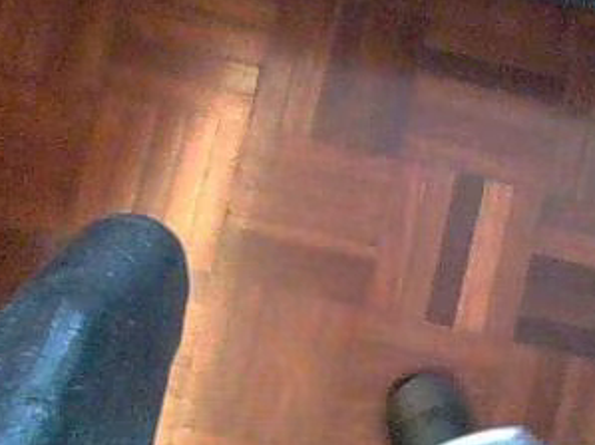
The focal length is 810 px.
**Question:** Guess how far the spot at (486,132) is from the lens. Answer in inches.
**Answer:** 25.9 inches.

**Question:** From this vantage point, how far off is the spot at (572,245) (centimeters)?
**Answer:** 64.4 centimeters.

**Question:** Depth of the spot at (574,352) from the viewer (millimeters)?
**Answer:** 634 millimeters.

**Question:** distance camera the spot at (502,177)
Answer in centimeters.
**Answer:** 65.5 centimeters.

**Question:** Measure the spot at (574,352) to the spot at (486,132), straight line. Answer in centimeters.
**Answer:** 19.7 centimeters.

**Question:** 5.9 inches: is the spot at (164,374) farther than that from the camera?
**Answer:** No.

